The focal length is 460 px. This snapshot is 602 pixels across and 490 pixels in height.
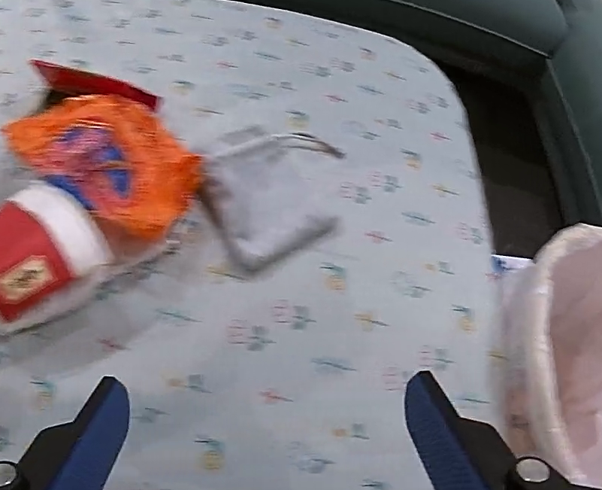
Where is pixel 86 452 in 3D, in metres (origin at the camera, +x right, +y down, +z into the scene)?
(-0.044, 0.044, 0.082)

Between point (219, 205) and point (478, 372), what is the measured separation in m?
0.205

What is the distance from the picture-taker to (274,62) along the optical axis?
0.393m

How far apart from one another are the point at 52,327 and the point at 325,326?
164mm

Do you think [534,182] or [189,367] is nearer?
[189,367]

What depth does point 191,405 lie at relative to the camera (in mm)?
238

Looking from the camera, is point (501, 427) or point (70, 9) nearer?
point (501, 427)

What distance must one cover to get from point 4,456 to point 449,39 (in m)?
0.970

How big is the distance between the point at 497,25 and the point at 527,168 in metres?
0.434

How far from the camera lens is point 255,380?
9.97 inches

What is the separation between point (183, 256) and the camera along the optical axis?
0.922 feet

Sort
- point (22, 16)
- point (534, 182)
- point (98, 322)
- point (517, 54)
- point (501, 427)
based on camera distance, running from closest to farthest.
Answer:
1. point (98, 322)
2. point (501, 427)
3. point (22, 16)
4. point (517, 54)
5. point (534, 182)

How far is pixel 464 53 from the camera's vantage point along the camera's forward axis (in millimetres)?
886

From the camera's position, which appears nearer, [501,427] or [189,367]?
[189,367]

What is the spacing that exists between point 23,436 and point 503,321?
1.053 feet

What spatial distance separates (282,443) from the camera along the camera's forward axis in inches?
9.42

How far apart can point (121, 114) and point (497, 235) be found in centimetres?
88.1

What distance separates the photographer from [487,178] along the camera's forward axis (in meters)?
1.043

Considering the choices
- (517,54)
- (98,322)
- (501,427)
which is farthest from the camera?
(517,54)

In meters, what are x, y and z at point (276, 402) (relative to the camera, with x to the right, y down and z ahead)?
(-0.013, 0.088, 0.250)

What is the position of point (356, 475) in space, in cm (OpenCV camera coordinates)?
(3.4, 13.0, 23.9)

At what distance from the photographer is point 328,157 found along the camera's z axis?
349mm

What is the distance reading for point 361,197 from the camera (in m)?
0.336
